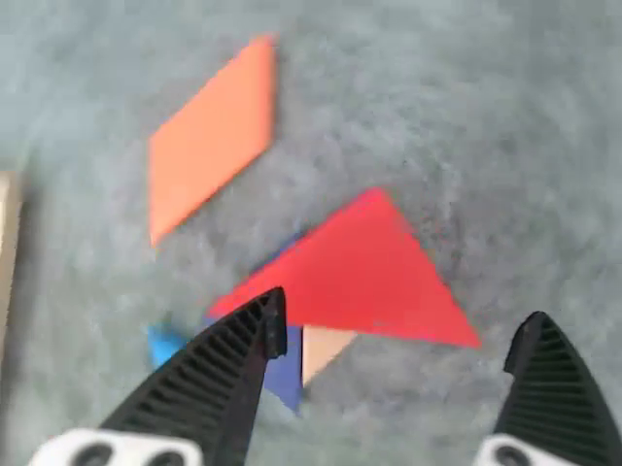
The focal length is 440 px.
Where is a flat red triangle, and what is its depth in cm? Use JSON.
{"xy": [360, 273], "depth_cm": 15.1}
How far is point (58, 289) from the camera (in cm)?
15.0
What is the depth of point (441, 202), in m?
0.156
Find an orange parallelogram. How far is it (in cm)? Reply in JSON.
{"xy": [209, 141], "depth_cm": 13.7}
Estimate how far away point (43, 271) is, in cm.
14.8
